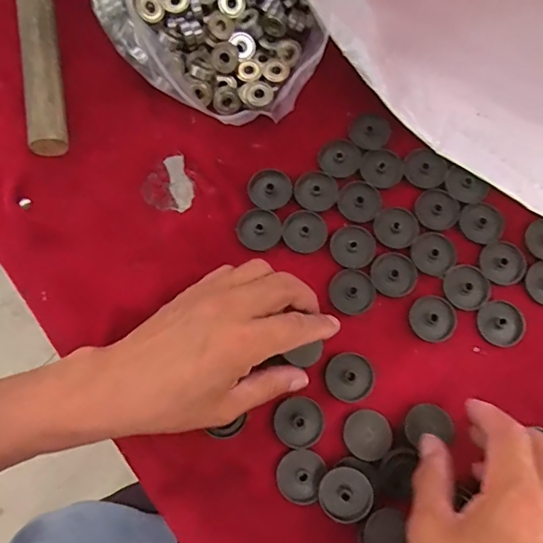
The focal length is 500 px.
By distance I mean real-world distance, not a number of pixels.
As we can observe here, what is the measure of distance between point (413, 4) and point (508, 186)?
0.17 meters

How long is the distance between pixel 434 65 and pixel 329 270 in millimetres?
192

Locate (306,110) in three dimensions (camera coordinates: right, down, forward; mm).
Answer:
(28, -127, 393)

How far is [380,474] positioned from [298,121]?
0.27 meters

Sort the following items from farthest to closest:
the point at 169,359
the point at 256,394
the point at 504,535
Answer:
the point at 256,394, the point at 169,359, the point at 504,535

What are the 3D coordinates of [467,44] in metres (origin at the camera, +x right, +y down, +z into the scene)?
(0.162, -0.187, 0.411)

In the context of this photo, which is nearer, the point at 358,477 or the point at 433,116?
the point at 358,477

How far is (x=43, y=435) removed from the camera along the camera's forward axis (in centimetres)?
27.4

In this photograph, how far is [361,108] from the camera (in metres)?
0.40

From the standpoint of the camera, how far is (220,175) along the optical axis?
39.4 centimetres

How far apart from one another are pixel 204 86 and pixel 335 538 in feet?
1.11

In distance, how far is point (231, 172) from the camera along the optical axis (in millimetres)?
394

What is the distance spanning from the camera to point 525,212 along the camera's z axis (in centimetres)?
37.9

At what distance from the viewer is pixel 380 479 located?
0.32 metres

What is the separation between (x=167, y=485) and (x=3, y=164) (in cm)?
26.9

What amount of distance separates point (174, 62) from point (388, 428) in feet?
1.03

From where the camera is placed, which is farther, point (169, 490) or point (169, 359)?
point (169, 490)

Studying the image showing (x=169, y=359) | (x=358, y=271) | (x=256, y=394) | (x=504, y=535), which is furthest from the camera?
(x=358, y=271)

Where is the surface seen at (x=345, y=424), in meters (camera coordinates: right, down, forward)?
(0.050, 0.103, 0.335)

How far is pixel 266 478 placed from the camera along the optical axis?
329 mm

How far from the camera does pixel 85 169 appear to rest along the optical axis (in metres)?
0.40

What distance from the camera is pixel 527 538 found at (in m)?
0.23
